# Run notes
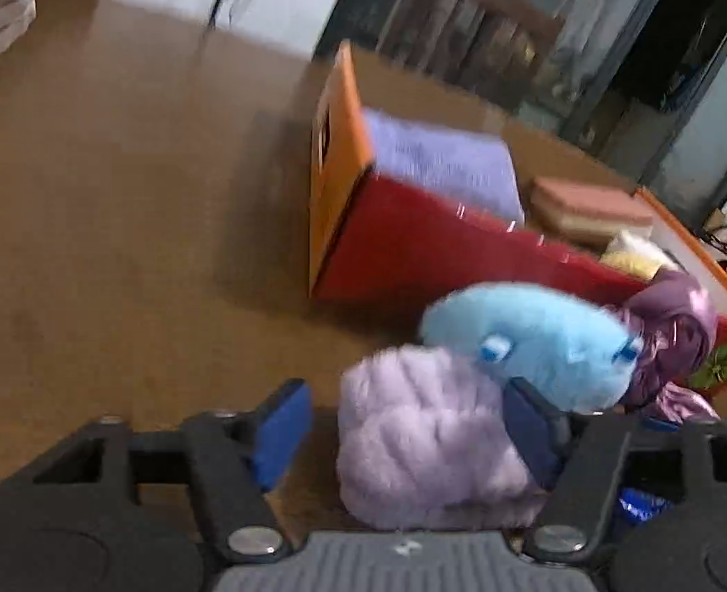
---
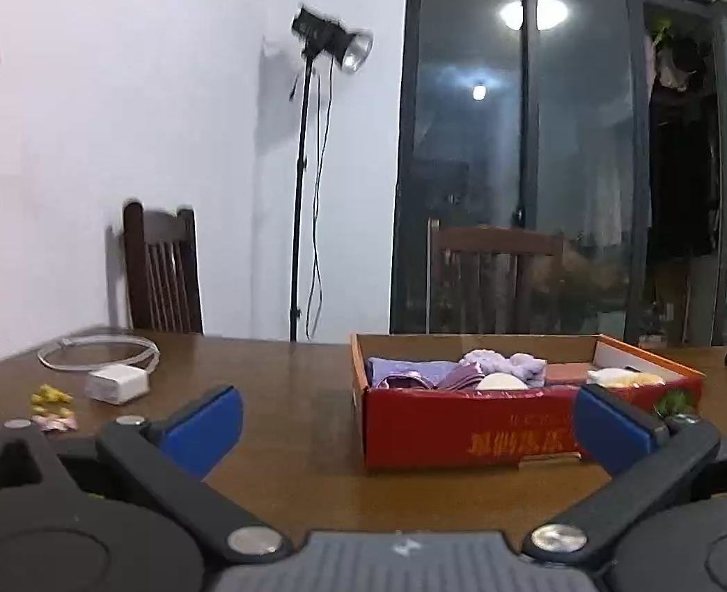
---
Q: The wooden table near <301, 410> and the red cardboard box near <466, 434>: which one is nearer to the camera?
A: the red cardboard box
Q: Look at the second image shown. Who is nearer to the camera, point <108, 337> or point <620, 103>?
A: point <108, 337>
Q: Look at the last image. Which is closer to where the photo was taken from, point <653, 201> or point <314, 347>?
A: point <314, 347>
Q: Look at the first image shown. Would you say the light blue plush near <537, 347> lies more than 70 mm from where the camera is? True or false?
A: true
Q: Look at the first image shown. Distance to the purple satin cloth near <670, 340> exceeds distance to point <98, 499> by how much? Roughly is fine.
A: 140 mm
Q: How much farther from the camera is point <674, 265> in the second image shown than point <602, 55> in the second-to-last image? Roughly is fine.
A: 413 mm
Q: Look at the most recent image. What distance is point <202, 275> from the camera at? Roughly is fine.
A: 1553 mm
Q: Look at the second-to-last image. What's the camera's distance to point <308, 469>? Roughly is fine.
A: 169 mm
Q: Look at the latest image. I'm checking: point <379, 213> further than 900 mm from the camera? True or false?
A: true
